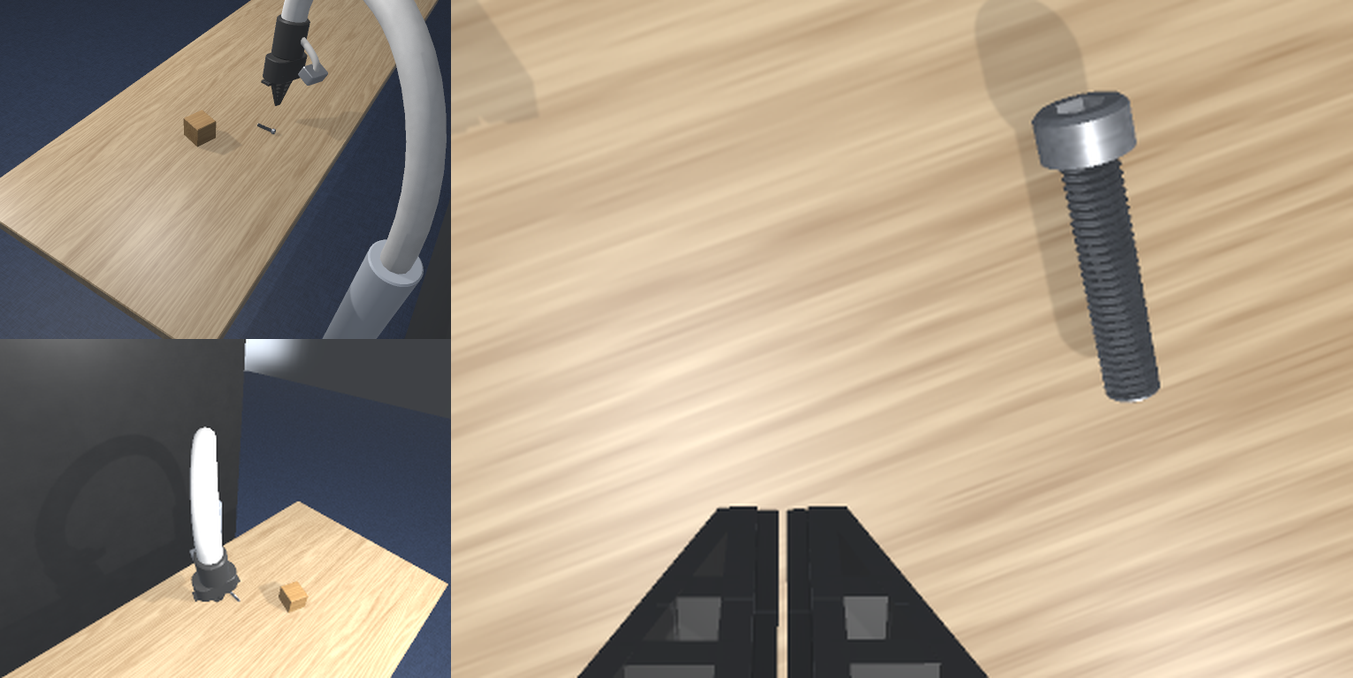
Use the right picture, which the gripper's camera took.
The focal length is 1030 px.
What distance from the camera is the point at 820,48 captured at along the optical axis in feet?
0.424

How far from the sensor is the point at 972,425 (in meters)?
0.155

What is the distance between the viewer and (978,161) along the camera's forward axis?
140 mm

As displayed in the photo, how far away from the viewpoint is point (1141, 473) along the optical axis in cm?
16.5

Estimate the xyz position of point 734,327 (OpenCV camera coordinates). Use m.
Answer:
(-0.023, -0.002, 0.140)

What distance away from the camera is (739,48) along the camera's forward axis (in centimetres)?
12.7

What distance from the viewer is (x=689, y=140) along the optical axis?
129 millimetres

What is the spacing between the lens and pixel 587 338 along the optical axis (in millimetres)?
135

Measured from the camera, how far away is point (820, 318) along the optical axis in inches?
5.61

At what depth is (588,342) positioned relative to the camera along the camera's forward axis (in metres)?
0.135

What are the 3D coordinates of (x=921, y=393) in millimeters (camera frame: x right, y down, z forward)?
(3, 8, 151)

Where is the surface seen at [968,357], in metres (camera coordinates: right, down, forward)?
(0.009, 0.003, 0.150)
